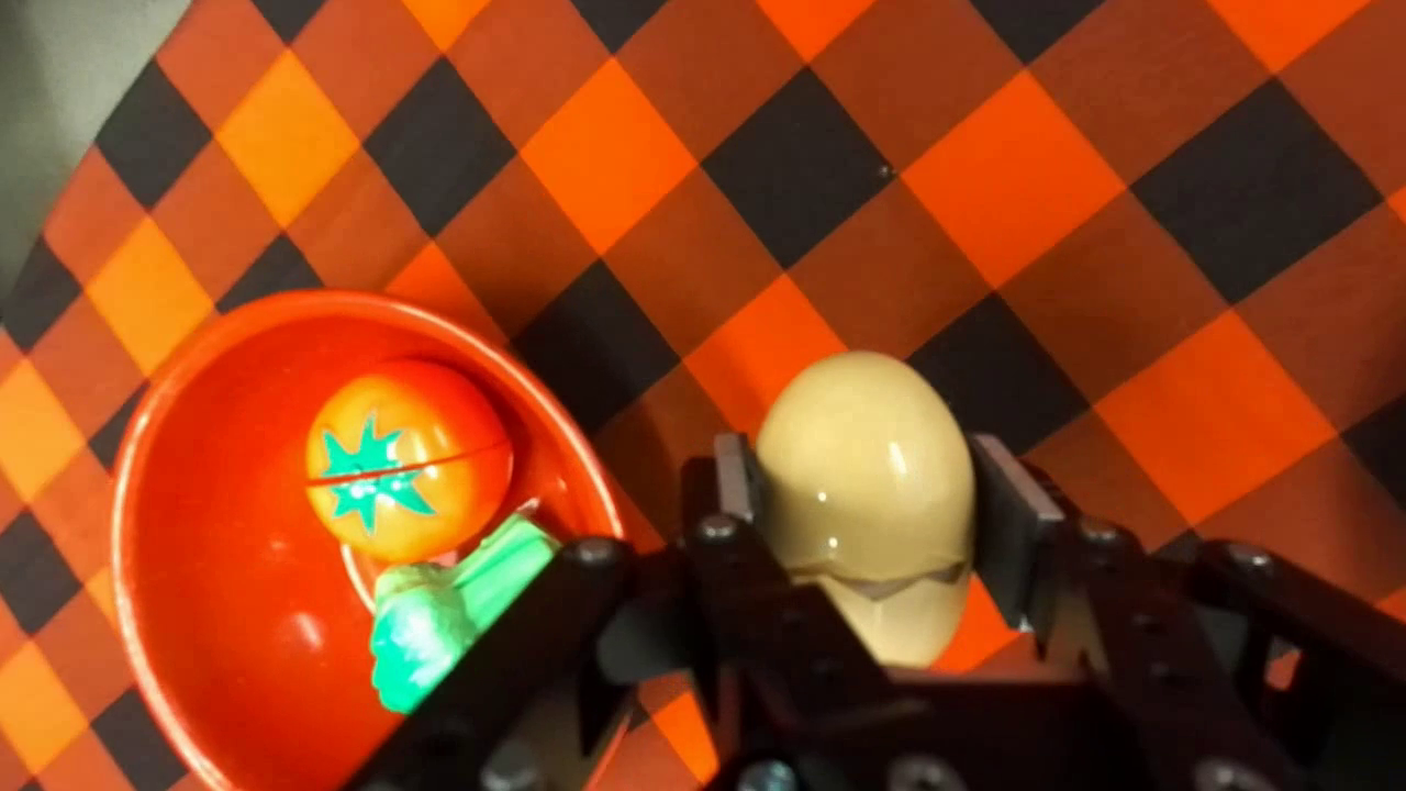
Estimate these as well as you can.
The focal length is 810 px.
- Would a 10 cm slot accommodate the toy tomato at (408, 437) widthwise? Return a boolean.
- true
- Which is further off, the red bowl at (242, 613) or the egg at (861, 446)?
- the red bowl
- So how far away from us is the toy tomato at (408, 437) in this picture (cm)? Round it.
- 22 cm
